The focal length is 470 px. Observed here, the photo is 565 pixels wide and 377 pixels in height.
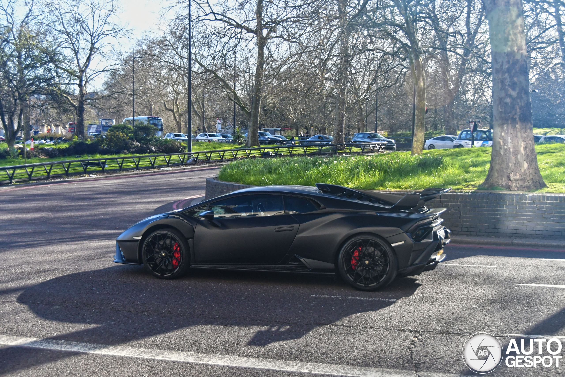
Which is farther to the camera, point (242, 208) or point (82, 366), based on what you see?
point (242, 208)

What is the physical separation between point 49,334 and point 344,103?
2302cm

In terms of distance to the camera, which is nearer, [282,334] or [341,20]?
[282,334]

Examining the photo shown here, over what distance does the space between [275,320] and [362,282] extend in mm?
1475

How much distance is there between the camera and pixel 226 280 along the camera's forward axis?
6.68 metres

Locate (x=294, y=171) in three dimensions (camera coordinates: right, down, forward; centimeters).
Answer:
(35, -50, 1340)

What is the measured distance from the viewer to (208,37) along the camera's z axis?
22359 mm

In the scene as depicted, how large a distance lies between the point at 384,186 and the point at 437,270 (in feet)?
15.3

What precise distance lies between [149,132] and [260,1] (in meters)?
23.0

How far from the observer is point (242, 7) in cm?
1736

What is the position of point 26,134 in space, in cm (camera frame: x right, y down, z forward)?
(-3261, -691, 5981)

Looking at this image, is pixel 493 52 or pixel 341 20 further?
pixel 341 20

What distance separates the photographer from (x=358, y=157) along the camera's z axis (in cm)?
1476

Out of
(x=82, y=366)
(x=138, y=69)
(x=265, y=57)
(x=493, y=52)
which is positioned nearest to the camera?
(x=82, y=366)

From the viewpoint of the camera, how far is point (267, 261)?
6.29 meters

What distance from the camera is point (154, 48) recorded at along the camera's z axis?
34938 millimetres

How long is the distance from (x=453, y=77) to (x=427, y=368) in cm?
4413

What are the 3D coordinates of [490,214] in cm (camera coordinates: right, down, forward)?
(434, 54, 980)

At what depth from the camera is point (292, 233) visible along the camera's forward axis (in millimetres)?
6203

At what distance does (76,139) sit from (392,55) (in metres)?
27.7

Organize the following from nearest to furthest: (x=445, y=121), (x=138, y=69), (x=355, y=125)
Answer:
(x=445, y=121) < (x=138, y=69) < (x=355, y=125)

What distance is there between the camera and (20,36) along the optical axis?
1342 inches

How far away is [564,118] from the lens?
55.4 m
